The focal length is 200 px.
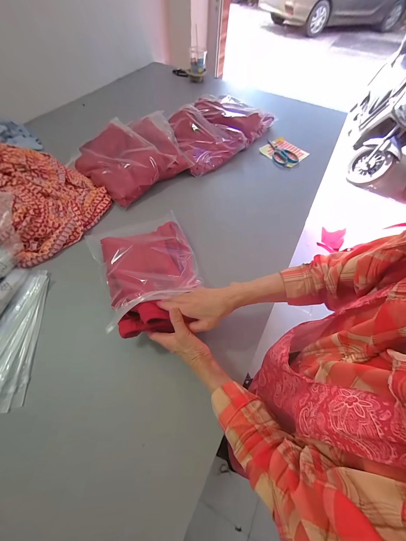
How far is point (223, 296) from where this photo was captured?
13.67 inches

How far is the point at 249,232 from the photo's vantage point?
71.1 centimetres

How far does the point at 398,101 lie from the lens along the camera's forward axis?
5.234 ft

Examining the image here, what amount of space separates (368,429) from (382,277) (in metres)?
0.168

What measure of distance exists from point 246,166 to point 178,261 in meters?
0.529

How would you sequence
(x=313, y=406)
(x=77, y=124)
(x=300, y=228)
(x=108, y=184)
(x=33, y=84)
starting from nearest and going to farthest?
(x=313, y=406) → (x=108, y=184) → (x=300, y=228) → (x=33, y=84) → (x=77, y=124)

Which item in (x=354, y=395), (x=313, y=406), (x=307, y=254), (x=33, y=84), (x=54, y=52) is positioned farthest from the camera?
(x=307, y=254)

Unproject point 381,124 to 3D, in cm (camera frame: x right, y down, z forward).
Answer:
(165.9, -136.5, 184.3)

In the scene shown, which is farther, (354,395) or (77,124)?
(77,124)

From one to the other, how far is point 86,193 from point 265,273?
66.7 centimetres

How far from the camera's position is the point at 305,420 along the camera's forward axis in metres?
0.201

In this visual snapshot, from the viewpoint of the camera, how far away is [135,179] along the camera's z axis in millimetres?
612

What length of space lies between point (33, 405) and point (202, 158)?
86.6 centimetres

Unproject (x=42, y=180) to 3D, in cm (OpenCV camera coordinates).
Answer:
(-47.1, -26.6, 58.2)

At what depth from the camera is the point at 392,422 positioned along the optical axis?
12.9 centimetres

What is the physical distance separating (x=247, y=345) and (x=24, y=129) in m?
1.112

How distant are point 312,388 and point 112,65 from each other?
152.9 cm

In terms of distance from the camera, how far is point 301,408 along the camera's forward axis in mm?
215

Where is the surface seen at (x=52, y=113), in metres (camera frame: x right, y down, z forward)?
(-0.757, -0.790, 0.996)

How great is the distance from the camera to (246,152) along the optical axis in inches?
31.11

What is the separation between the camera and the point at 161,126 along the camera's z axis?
0.743m

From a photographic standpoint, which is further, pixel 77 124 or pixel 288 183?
pixel 77 124

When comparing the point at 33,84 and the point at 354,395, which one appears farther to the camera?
the point at 33,84
